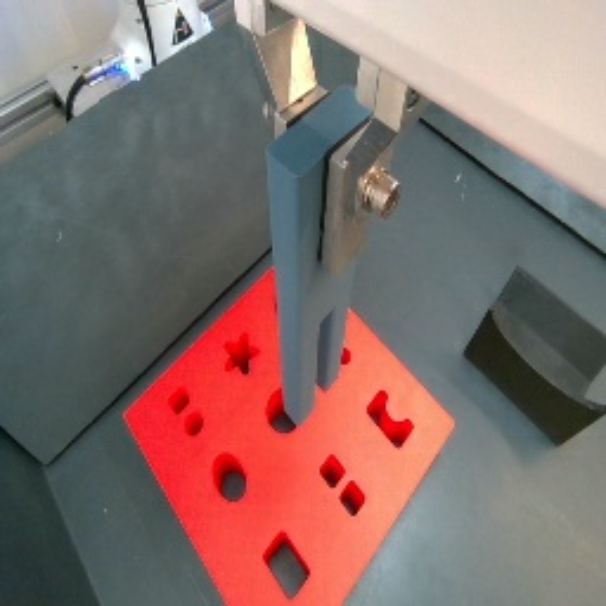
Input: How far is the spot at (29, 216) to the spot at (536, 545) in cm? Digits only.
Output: 54.4
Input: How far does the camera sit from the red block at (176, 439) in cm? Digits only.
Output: 35.0
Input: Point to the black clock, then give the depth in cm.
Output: no black clock in this image
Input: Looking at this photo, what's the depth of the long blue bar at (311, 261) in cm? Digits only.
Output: 14.6
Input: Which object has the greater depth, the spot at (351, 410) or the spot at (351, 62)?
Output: spot at (351, 62)
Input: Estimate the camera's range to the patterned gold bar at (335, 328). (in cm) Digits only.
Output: not in the image
